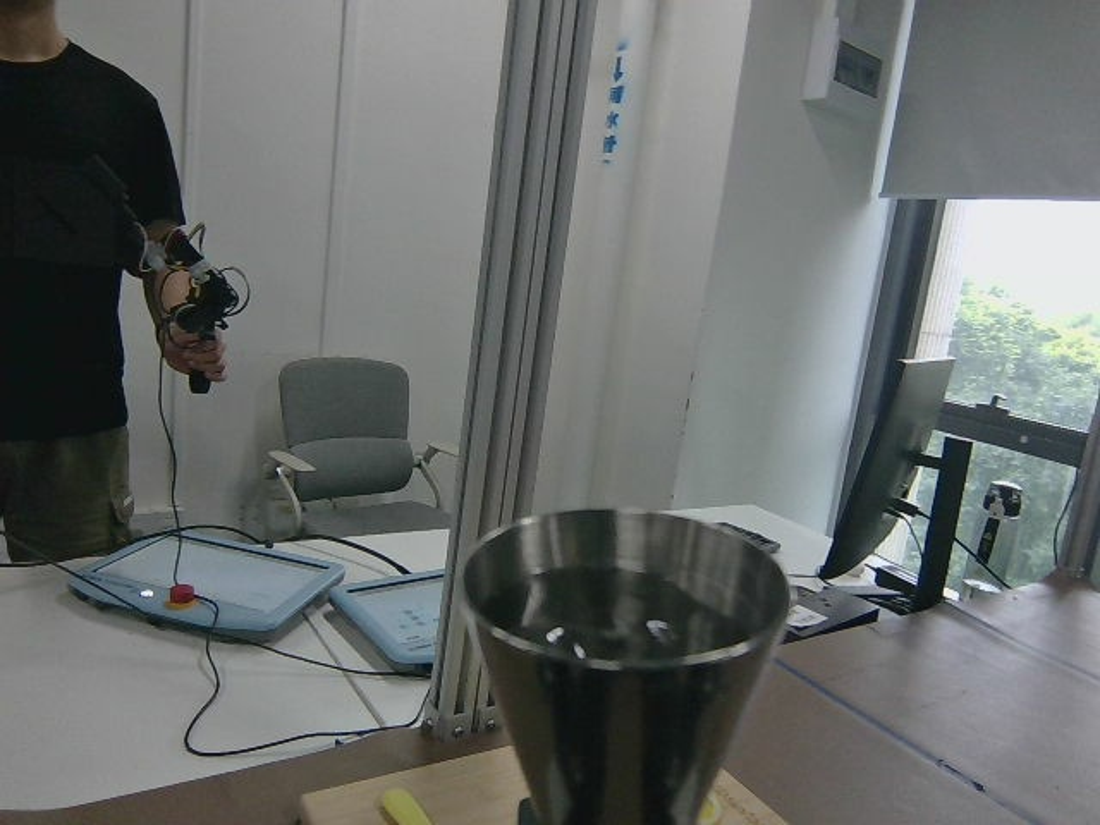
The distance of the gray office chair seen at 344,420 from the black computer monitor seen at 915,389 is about 69.0 inches.
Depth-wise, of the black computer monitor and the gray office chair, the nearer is the black computer monitor.
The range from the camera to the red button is 38.9 inches.
